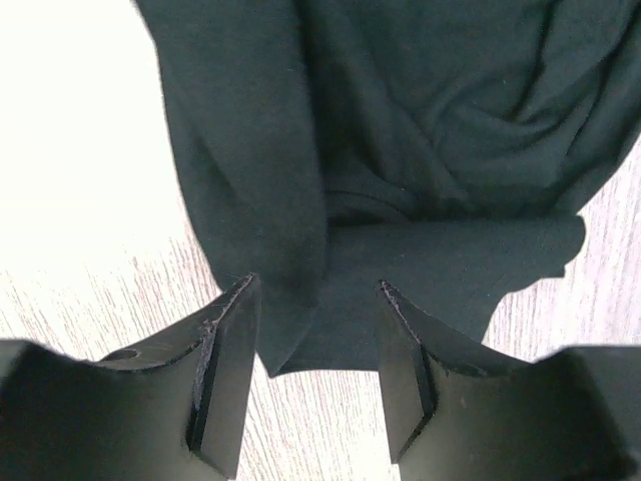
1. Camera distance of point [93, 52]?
About 6.3 in.
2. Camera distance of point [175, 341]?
About 3.3 in.
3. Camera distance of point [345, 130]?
About 7.0 in.
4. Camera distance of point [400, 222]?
About 7.7 in.
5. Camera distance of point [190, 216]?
About 7.3 in.
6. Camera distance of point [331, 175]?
About 7.3 in.
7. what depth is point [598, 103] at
About 7.3 in.
